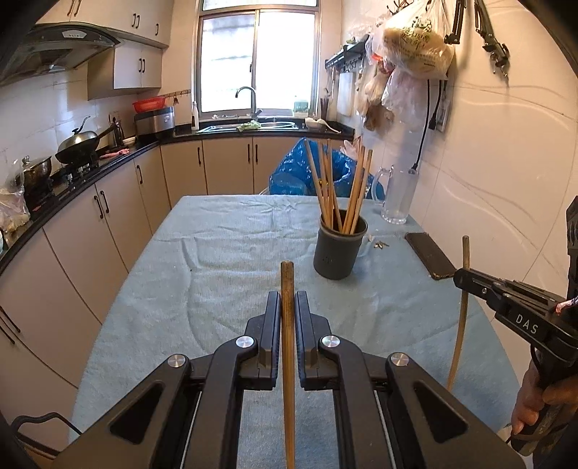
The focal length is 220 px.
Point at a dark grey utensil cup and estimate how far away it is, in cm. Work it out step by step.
Position in the image: (339, 247)
Edge pixels: (316, 243), (359, 250)
Size in the image = √((359 - 316)² + (250 - 243)²) = 44 px
Physical size ≈ 7.3 cm
Depth = focal length · physical size / size in the image = 220 · 7.3 / 44 = 36.5 cm
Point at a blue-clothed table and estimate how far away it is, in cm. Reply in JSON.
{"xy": [224, 260], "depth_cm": 40.8}
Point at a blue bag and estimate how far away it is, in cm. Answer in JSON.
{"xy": [301, 164], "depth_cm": 86.4}
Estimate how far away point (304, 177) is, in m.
0.888
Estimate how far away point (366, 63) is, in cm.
92.1
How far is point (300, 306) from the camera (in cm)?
10.5
